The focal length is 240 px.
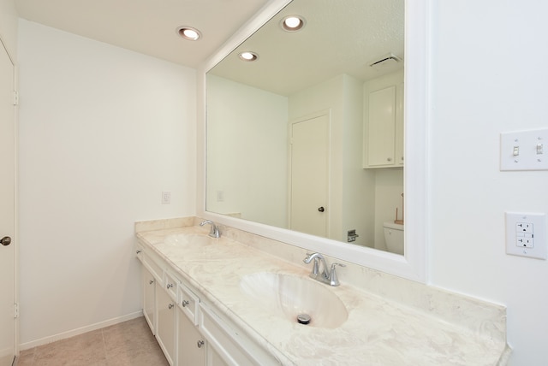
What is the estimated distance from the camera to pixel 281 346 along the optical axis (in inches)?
26.4

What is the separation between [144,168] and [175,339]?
4.71ft

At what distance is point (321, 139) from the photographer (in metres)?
1.54

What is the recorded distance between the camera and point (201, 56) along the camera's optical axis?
2219 millimetres

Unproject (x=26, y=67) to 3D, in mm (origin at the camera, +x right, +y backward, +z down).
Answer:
(-1746, -1708, -817)

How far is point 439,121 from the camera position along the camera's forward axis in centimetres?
81

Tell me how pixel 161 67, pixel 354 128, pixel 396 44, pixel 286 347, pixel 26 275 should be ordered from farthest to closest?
pixel 161 67 > pixel 26 275 > pixel 354 128 > pixel 396 44 > pixel 286 347

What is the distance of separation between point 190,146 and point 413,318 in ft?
7.32

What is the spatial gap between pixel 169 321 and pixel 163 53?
6.99ft

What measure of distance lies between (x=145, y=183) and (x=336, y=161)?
172 cm

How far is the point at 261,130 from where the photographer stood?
2.04m

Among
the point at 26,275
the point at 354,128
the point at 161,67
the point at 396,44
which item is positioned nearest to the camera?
the point at 396,44

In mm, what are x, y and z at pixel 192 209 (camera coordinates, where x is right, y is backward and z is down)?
(-824, -2445, 272)

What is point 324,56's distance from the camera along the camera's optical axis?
4.88 ft

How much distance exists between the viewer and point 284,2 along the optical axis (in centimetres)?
145

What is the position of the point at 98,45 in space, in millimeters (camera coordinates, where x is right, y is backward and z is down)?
(-1424, -1973, -1118)

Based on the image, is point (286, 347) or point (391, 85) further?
point (391, 85)

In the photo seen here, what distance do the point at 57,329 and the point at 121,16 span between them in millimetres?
2339

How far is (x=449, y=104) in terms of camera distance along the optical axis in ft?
2.61

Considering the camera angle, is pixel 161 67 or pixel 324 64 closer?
pixel 324 64

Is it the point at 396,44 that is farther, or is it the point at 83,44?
the point at 83,44

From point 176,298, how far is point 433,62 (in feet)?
5.22

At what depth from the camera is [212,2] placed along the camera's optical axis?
1.53 meters
